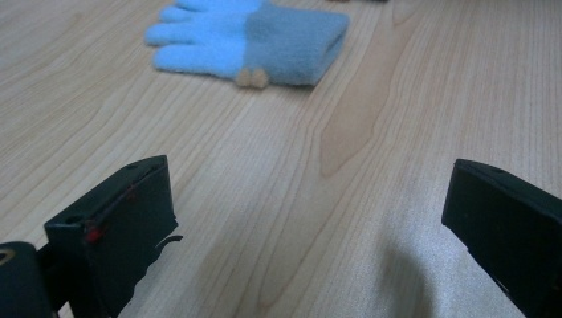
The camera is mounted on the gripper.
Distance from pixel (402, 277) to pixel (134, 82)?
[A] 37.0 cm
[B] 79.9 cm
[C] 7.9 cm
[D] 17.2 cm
[D]
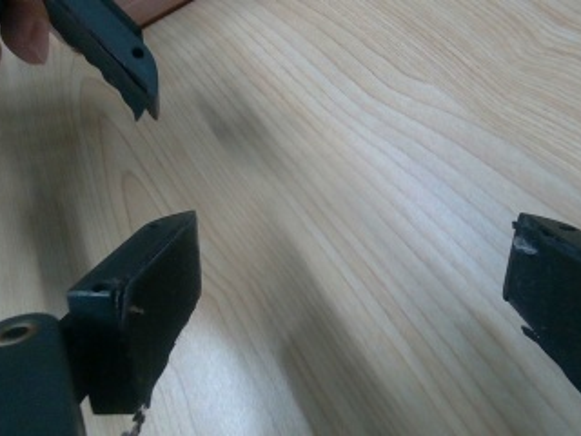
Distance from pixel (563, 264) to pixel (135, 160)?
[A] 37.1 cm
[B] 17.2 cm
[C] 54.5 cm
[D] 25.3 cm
[B]
